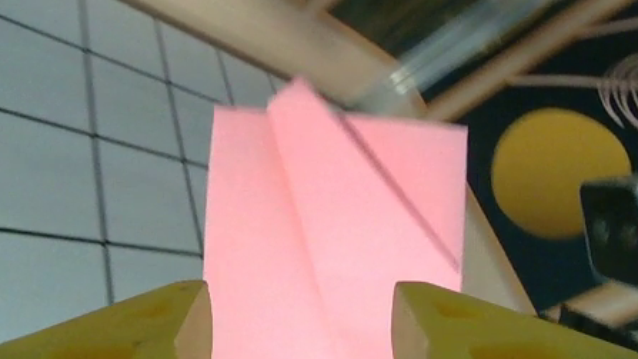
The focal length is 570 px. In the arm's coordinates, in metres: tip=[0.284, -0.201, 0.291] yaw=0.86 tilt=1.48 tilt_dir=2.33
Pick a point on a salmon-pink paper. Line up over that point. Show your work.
Salmon-pink paper: pixel (323, 229)
Where the gripper would land: below the image
Gap right in the image ≈ 0.061 m
Gap up in the image ≈ 0.087 m
Image right, in the arm's axes = (cos(yaw), sin(yaw)) = (cos(0.86), sin(0.86)) = (0.652, 0.758)
Image up, in the arm's axes = (-sin(yaw), cos(yaw)) = (-0.758, 0.652)
Move = gap right · image right + gap up · image up = 0.061 · (0.652, 0.758) + 0.087 · (-0.758, 0.652) = (-0.026, 0.103) m
Goal = tip + move = (0.284, -0.201) + (-0.026, 0.103) = (0.258, -0.098) m
Length of the move = √((-0.026)² + 0.103²) = 0.106 m
Lined up already (within 0.02 m)? 0.106 ≥ 0.02, so no
